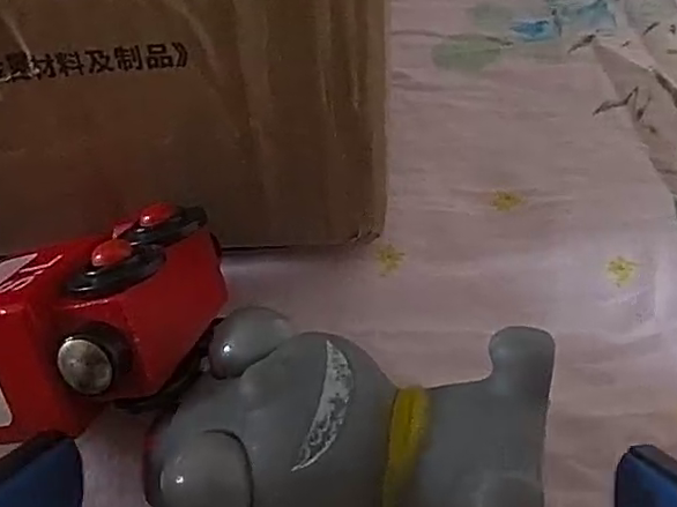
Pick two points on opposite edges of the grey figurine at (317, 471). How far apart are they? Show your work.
Physical span ≈ 6.3 cm
Opposite edges: (149, 459), (540, 488)
Apparent span = √((540 - 149)² + (488 - 459)²) = 392 px
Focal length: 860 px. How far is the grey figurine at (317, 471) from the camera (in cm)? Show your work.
Distance = focal length × physical span / apparent span = 860 × 6.3 / 392 = 13.8 cm
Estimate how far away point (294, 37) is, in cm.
15.0
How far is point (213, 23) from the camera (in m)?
0.15
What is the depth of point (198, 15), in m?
0.15
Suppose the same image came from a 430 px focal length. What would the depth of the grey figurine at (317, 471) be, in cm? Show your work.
Distance = focal length × physical span / apparent span = 430 × 6.3 / 392 = 6.9 cm
